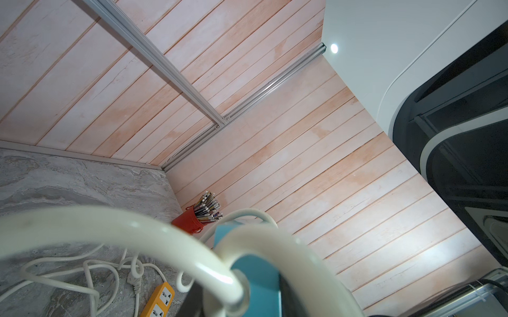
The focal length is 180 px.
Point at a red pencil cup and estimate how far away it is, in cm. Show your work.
Location: (186, 221)
Edges: (181, 214), (198, 232)
Span in the image = sqrt((198 - 181)^2 + (232 - 214)^2) = 25 px
Physical span: about 9.3 cm
Distance = focal length * physical span / span in the image = 180 * 9.3 / 25 = 67.0 cm
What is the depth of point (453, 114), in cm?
203.8
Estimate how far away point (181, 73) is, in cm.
51.5
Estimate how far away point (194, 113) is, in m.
0.73
